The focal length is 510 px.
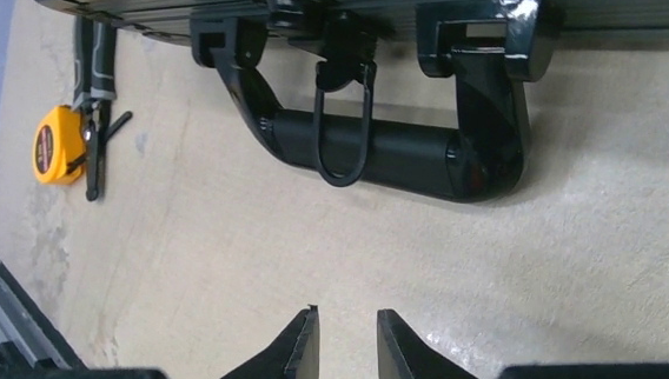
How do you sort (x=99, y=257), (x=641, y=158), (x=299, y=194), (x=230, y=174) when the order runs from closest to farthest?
(x=641, y=158), (x=299, y=194), (x=230, y=174), (x=99, y=257)

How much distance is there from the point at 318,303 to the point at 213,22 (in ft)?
0.422

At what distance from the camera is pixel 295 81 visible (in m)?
0.250

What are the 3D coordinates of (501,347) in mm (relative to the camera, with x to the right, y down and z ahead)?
(57, 54, 173)

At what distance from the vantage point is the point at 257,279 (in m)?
0.263

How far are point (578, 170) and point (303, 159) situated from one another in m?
0.110

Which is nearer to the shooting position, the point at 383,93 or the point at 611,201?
the point at 611,201

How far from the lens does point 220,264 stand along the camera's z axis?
0.285 metres

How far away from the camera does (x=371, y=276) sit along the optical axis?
213 mm

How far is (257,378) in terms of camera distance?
3.41 inches

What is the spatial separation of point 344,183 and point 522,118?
7.1cm

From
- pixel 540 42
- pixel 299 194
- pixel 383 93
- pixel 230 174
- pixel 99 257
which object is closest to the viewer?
pixel 540 42

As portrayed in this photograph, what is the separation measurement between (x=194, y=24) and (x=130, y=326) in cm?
22.4

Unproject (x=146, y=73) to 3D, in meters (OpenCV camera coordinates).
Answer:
(-0.129, -0.080, 0.356)

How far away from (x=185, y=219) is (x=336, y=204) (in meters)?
0.123

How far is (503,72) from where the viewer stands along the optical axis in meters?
0.134

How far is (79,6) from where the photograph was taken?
237mm

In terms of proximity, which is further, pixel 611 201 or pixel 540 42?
pixel 611 201

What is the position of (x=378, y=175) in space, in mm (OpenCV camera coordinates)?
(17, -5, 190)

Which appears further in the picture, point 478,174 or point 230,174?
point 230,174

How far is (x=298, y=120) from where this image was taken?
0.216m

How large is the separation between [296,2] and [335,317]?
0.132m

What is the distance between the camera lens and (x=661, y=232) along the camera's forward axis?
0.465ft
